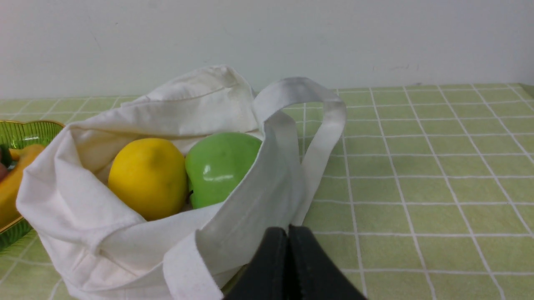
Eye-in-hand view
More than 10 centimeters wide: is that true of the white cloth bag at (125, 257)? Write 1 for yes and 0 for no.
1
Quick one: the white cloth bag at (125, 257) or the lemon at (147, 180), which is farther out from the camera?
the lemon
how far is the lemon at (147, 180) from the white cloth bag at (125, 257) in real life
6.4 centimeters
